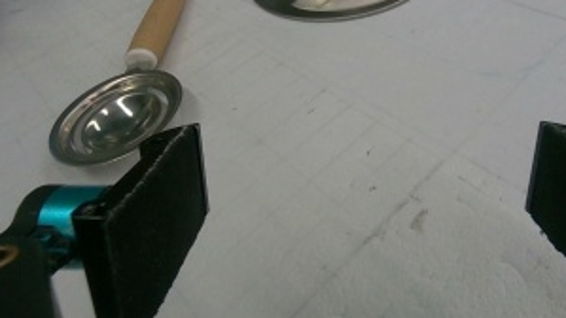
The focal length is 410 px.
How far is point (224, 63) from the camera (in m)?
0.258
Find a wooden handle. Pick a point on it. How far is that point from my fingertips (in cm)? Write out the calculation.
Where the fingertips would meet: at (355, 152), depth ~ 11.2 cm
Wooden handle: at (159, 19), depth ~ 27.6 cm
Ahead = object depth - fingertip depth = 27.6 - 11.2 = 16.4 cm
Right of the fingertips ~ -11.9 cm
Down from the fingertips ~ -7.9 cm
Distance = sqrt(ahead**2 + right**2 + down**2) = sqrt(16.4**2 + (-11.9)**2 + (-7.9)**2) = 21.7 cm
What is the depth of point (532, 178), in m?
0.100
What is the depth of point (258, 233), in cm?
17.1
